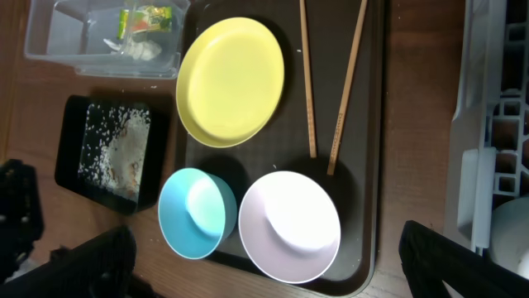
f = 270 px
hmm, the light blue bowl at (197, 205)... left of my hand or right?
Left.

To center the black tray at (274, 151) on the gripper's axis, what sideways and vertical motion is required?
0.6 inches to the right, 3.2 inches down.

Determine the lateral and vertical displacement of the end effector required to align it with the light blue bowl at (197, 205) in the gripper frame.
3.9 inches to the left, 6.8 inches down.

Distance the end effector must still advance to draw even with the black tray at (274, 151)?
9.7 inches.

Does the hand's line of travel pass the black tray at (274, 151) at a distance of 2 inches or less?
No.

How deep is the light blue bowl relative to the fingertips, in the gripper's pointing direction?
10.0 inches.

